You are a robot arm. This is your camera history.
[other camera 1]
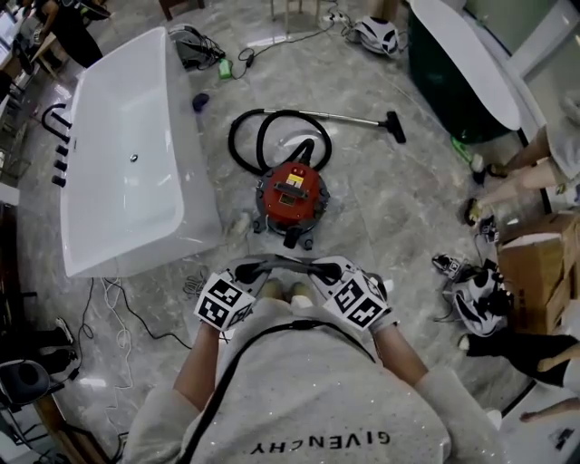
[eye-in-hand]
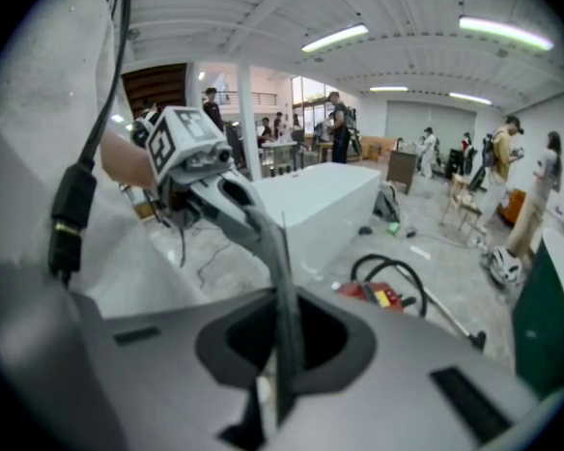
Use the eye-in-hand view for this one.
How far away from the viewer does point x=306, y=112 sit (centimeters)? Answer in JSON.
{"answer_cm": 668}
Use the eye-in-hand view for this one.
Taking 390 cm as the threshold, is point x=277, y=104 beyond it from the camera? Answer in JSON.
{"answer": true}
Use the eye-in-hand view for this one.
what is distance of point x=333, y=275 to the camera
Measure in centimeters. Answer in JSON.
{"answer_cm": 104}
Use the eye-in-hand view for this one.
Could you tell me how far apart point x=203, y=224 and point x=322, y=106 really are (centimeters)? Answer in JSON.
{"answer_cm": 809}
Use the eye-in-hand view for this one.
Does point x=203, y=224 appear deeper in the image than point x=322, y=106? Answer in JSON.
{"answer": false}
